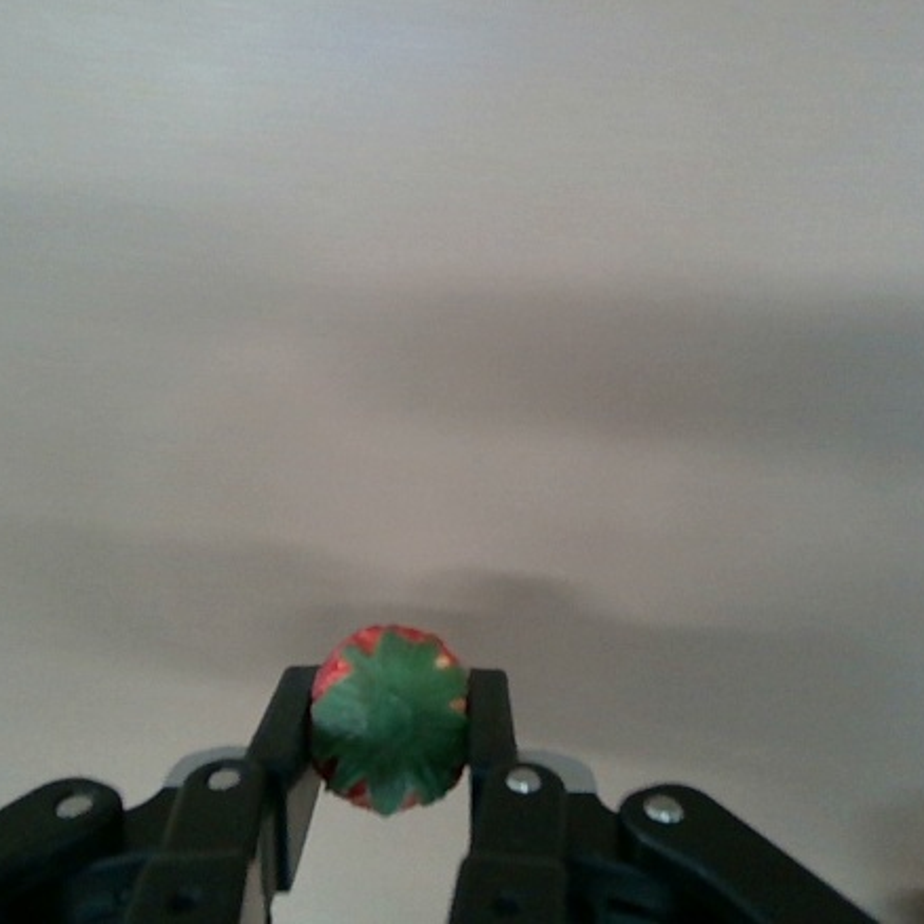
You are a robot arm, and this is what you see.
I'm curious how wide the strawberry at (389, 693) is. Use inches. A rough figure will do.
Answer:
1 inch
Looking at this photo, what's the depth of the strawberry at (389, 693)?
1. 9 inches
2. 5 inches
3. 25 inches
4. 15 inches
Answer:
2.
